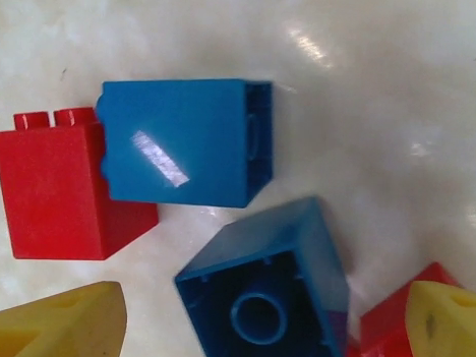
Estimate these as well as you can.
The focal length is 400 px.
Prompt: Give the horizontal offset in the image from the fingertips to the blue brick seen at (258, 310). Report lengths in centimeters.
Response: 0.2 cm to the left

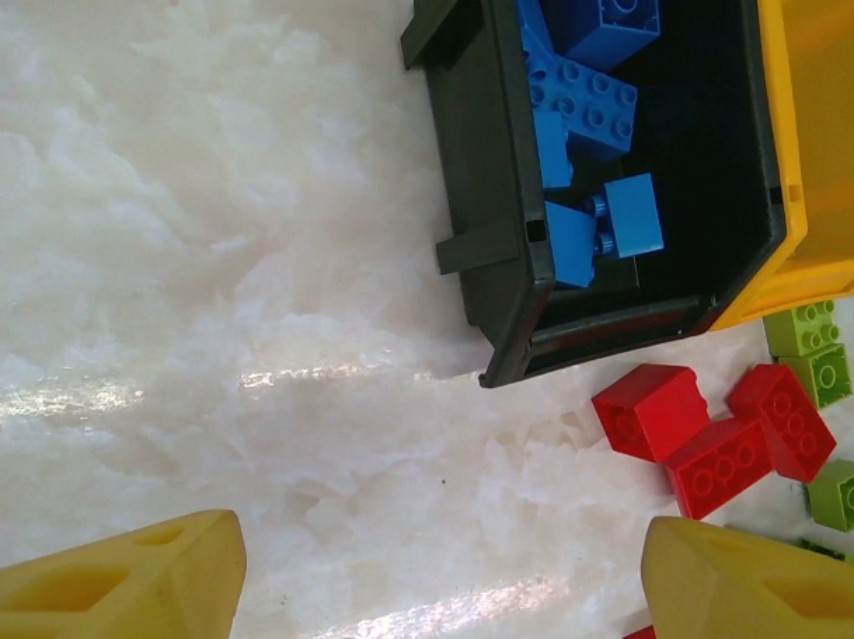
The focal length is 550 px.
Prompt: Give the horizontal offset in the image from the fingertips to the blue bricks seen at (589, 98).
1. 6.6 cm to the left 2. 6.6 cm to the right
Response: 2. 6.6 cm to the right

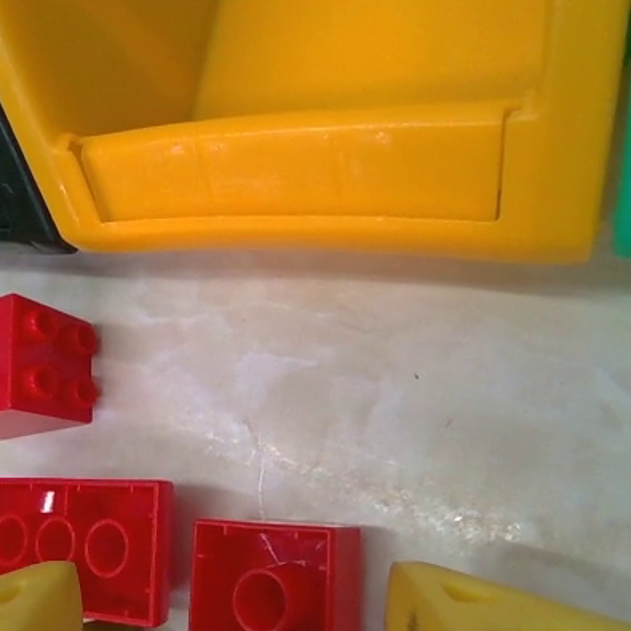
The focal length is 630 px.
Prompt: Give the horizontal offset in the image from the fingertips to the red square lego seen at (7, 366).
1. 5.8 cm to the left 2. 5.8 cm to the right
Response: 1. 5.8 cm to the left

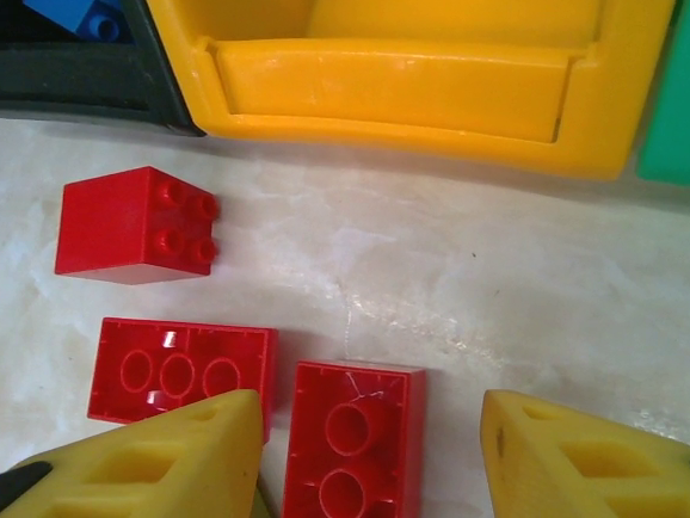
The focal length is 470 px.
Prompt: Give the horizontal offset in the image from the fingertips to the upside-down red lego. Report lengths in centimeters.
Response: 0.5 cm to the left

